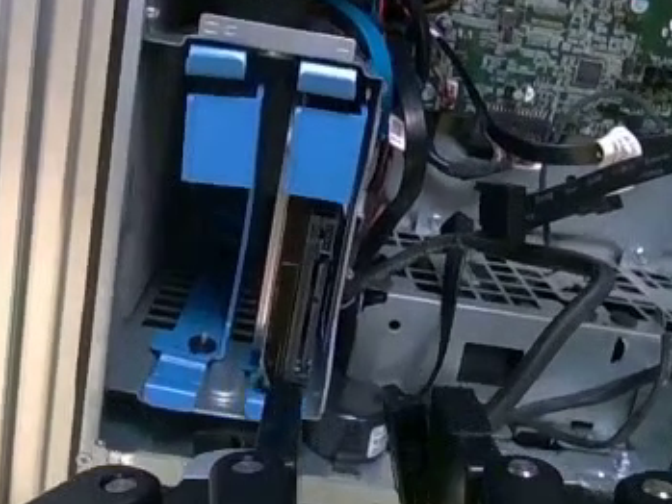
> Is the point at (457, 426) or is the point at (499, 10) the farther one from the camera?
the point at (499, 10)
> Give me the depth of the point at (289, 174). (in cm)
about 22.0 cm
> Is the distance from the camera to the point at (443, 354) smaller than the distance from the camera to the point at (135, 89)?
no
> For this image, determine the depth of the point at (590, 395). (in cm)
about 29.8 cm
> What distance separates the point at (522, 362) from the camera, in cm?
about 30.0 cm
> how far the point at (135, 89) from the point at (522, 362)
(in cm)
about 18.2 cm
> I want to know how far the point at (289, 174) is from the point at (443, 354). (in cm)
about 11.0 cm
